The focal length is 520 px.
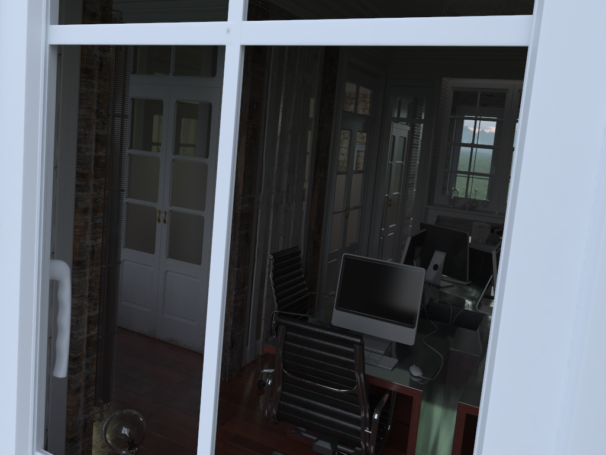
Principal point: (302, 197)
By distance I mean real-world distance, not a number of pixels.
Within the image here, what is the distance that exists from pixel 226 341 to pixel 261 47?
215 centimetres

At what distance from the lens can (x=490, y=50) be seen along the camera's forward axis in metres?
5.53

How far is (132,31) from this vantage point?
569 mm

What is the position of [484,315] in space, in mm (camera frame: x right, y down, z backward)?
(1277, 822, -3676)

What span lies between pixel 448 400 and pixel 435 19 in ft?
9.86

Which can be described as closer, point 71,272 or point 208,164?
point 71,272

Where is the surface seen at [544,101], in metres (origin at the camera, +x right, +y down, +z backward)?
(0.17, -0.07, -0.37)

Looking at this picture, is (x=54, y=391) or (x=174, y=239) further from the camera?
(x=174, y=239)

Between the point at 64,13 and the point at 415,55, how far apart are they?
4326mm

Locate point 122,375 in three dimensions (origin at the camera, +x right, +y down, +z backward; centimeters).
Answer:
(-133, 131, -386)

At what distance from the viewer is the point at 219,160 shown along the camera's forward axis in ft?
1.73

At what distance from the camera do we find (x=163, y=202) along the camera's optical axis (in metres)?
4.44

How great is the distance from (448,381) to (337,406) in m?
0.87

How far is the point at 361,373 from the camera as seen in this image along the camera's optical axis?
2.31 meters

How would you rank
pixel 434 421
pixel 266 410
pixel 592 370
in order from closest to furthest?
1. pixel 592 370
2. pixel 266 410
3. pixel 434 421

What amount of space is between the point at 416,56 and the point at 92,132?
4.25 meters

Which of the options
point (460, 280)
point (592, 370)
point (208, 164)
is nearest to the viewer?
point (592, 370)

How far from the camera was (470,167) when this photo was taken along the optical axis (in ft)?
20.2

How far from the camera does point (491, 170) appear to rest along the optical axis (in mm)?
6047

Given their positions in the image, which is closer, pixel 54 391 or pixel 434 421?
pixel 54 391

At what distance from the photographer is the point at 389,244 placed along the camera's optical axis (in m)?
7.37

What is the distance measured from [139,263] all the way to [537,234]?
15.0 feet

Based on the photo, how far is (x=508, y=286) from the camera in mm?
389
